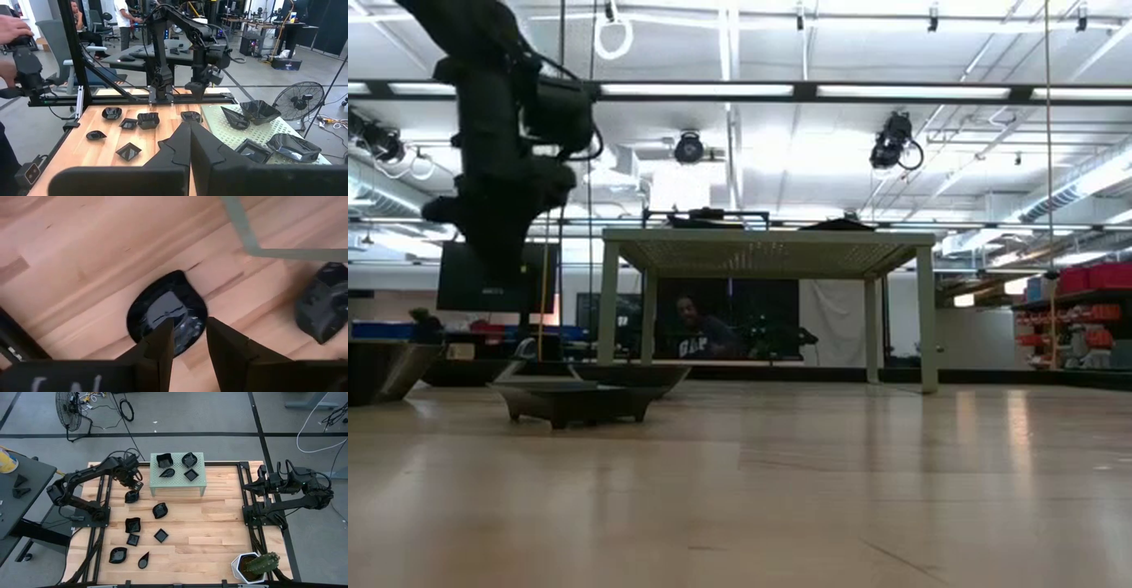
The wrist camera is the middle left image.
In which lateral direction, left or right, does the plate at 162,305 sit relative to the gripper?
I'd say left.

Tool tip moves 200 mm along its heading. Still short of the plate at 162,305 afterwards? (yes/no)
No

